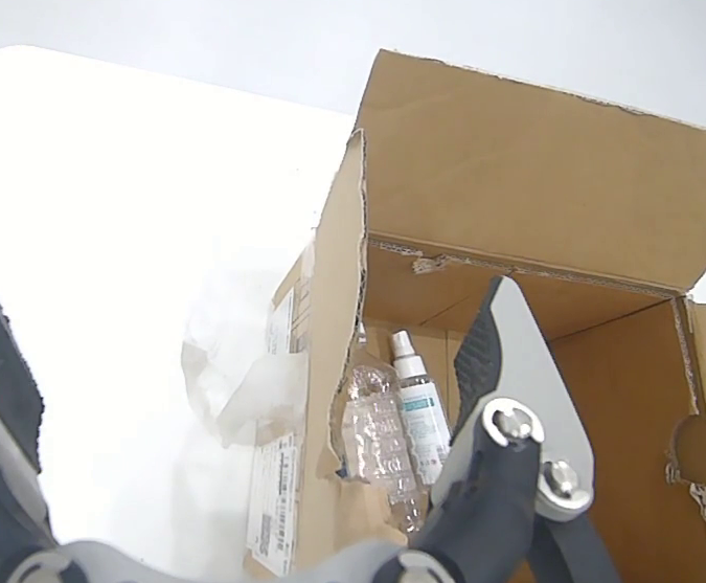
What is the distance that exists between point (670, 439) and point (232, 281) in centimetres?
37.9

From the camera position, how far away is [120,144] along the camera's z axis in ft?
1.571

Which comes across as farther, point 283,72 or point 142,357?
point 283,72

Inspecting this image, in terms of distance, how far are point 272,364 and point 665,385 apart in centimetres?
31.1

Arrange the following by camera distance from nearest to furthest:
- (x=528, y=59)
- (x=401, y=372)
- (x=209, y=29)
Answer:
(x=401, y=372)
(x=209, y=29)
(x=528, y=59)

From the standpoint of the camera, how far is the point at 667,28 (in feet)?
6.888

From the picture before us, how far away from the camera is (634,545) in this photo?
0.450 m

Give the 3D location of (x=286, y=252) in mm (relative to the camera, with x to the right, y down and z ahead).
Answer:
(-67, -39, 512)

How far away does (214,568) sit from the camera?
39.9 cm

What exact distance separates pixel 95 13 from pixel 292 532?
1.430m

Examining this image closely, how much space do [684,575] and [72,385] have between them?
1.601 feet

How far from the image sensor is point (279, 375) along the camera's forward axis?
1.225 feet

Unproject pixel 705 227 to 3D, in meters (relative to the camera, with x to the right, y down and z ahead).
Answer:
(0.260, -0.048, 0.421)

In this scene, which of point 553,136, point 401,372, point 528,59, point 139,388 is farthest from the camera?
point 528,59

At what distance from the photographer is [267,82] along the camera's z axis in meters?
1.335

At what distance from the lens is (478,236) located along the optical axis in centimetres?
38.4

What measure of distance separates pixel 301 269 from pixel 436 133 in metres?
0.125

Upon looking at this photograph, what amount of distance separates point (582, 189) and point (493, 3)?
1713 millimetres

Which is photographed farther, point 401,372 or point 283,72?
point 283,72

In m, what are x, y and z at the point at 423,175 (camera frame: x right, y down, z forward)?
(0.046, -0.077, 0.346)

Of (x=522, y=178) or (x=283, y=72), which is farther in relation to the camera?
(x=283, y=72)

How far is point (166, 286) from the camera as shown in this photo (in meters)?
0.454

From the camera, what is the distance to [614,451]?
1.583 feet
